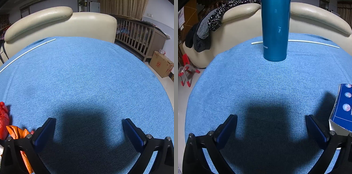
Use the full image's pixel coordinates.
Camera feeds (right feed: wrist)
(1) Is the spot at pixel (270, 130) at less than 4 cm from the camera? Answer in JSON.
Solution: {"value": false}
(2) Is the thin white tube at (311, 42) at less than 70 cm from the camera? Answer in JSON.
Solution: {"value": true}
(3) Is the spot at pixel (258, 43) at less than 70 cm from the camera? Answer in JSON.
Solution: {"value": true}
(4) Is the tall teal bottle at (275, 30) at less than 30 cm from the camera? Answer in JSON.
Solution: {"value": true}
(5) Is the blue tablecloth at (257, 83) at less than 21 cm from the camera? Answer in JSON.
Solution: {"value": true}
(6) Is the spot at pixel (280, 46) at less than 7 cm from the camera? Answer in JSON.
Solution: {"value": false}
